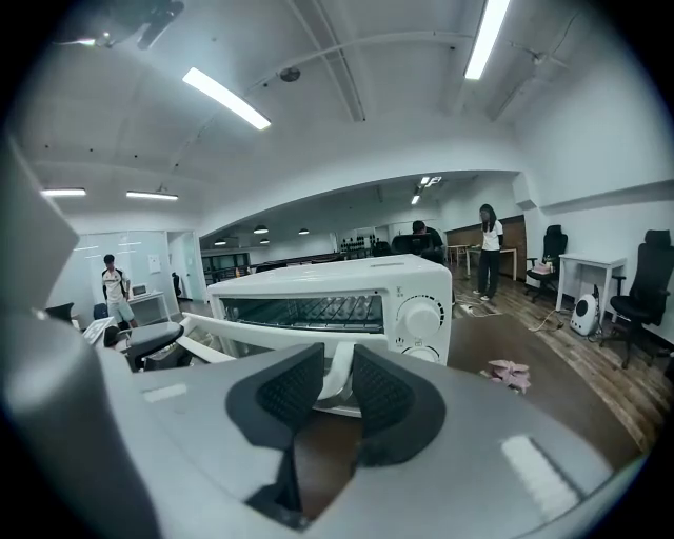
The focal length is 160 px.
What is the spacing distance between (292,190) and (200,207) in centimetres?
324.6

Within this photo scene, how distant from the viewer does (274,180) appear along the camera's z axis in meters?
2.778

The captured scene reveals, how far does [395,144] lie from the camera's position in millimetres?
2099

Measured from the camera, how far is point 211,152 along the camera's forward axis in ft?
7.559

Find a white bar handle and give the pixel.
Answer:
[335,378]

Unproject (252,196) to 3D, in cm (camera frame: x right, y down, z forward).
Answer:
(-189.3, -152.8, 299.6)

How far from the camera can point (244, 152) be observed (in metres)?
2.664

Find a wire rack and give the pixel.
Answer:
[317, 313]

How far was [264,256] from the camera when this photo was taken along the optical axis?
16.694 ft

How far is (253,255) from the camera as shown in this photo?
16.603 ft

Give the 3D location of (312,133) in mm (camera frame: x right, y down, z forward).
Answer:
(-507, -2440, 2357)

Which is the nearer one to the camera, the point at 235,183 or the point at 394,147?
the point at 394,147

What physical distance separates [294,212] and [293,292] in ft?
15.894

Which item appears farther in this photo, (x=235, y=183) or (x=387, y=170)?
(x=235, y=183)

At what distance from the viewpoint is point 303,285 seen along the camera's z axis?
0.201 meters

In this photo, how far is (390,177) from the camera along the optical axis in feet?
7.407

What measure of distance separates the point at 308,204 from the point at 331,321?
4.541 m

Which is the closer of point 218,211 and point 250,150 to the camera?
point 250,150

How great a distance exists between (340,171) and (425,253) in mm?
2112
